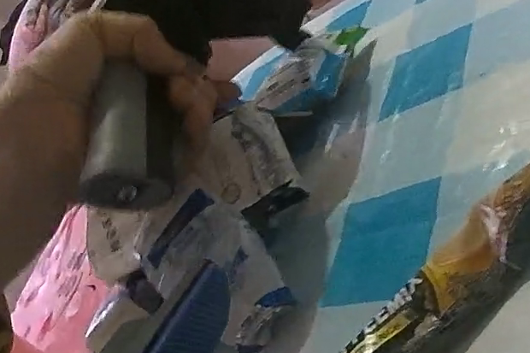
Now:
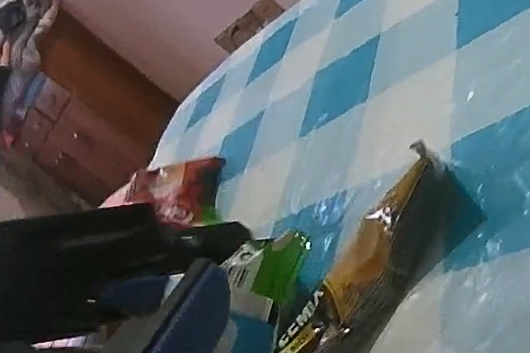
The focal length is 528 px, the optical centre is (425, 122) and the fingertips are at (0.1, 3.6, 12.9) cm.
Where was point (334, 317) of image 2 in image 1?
[433, 307]
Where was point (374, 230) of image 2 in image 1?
[485, 220]
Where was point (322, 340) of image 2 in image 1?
[417, 330]
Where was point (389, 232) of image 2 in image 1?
[507, 223]
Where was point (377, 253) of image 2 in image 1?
[487, 244]
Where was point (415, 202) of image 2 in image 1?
out of view
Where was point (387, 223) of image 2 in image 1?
[504, 213]
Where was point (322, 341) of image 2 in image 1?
[417, 331]
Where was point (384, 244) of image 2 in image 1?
[497, 235]
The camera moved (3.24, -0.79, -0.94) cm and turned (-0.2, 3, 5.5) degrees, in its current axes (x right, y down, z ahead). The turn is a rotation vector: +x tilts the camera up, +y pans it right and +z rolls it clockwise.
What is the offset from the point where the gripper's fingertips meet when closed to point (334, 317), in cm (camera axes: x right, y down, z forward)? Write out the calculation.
Match in image 1: (433, 307)
Lens distortion: too large to triangulate
Estimated depth ~ 17.4 cm
Right of the camera ~ -3.2 cm
Down from the camera ~ 6.8 cm
From the fingertips = (right, down, depth) - fingertips = (-3.2, 6.8, 17.4) - (0.1, 3.6, 12.9) = (-3.3, 3.2, 4.5) cm
Between the fingers? no
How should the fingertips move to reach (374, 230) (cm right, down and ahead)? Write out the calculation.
Match in image 1: (485, 220)
Lens distortion: small
With the camera's turn undone = (485, 220) rotated by (0.2, -3, -5.5) degrees = (466, 213)
Parallax in x = 466 - 374 = 92 px
Pixels from centre = 466 - 425 = 41 px
Depth = (focal length * move right - pixels from centre * move ahead) / parallax = (528 * 3.24 - 41 * (-0.94)) / 92 = (1710.72 - (-38.54)) / 92 = 1749.26 / 92 = 19.0 cm
Right of the camera = (x - centre x) * depth / focal length = (374 - 425) * 19.0 / 528 = -1.8 cm
Down from the camera = (y - centre y) * depth / focal length = (230 - 122) * 19.0 / 528 = 3.9 cm
From the fingertips = (right, down, depth) - fingertips = (-1.8, 3.9, 19.0) - (0.1, 3.6, 12.9) = (-1.9, 0.3, 6.1) cm
Between the fingers? no
